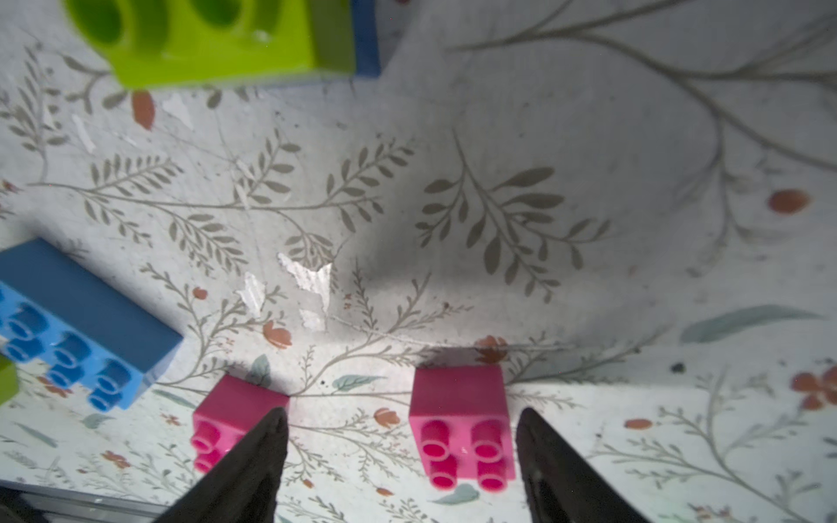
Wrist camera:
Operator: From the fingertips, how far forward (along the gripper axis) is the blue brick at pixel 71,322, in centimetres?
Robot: Around 2.1 cm.
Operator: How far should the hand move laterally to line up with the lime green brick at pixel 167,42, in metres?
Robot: 0.033 m to the left.
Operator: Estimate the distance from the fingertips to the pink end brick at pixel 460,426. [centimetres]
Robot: Around 1.7 cm.
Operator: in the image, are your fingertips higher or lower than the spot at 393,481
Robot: Higher.
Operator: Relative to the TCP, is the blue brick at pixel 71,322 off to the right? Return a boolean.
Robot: False
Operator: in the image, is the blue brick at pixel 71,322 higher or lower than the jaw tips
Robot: Higher.
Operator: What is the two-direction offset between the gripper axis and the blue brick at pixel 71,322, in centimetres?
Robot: 12.2 cm to the left; 2.1 cm up.
